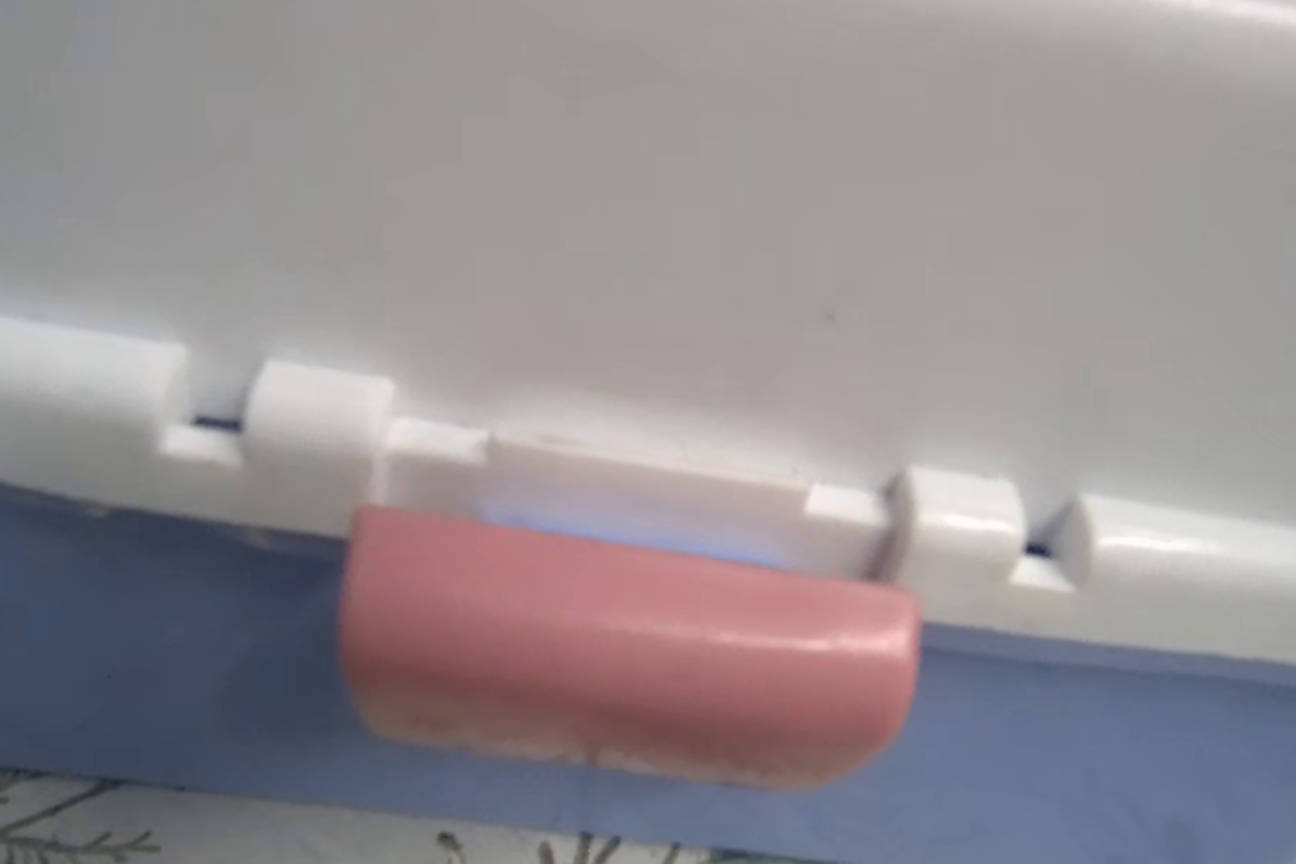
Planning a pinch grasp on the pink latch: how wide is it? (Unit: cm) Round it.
2
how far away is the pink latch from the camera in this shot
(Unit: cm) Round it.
8
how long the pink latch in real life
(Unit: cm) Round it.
5
